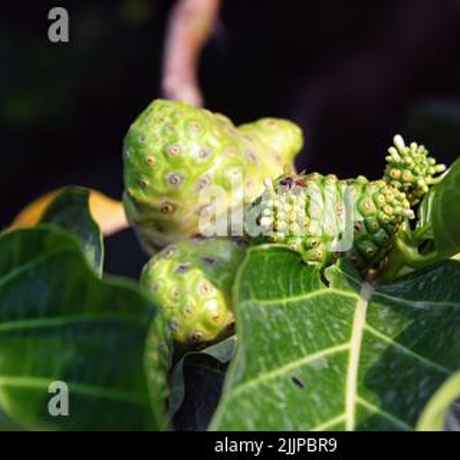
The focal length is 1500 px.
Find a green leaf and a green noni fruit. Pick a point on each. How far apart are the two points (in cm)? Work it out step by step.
Green leaf: at (345, 347), depth ≈ 56.4 cm
Green noni fruit: at (197, 168), depth ≈ 64.6 cm
Gap across the image ≈ 9.2 cm
Depth gap = 64.6 - 56.4 = 8.2 cm
Straight-line distance = sqrt(gap across the image^2 + depth gap^2) = sqrt(9.2^2 + 8.2^2) = 12.3 cm
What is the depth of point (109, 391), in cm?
49.3
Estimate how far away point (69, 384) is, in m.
0.501
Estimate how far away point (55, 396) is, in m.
0.501
